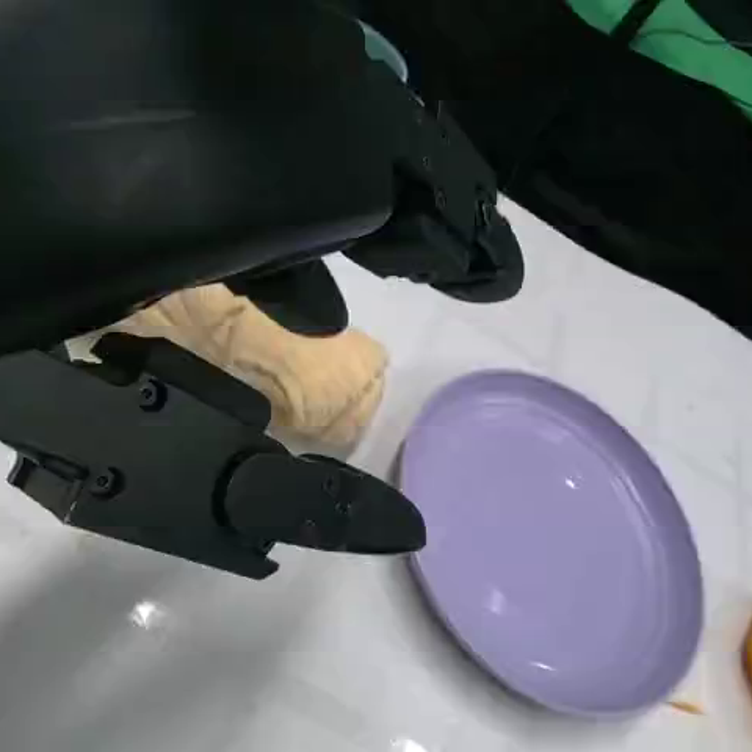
From the image, the width of the plate is estimated at 8 in.
Between the plate and the towel, the greater distance from the camera belongs to the plate.
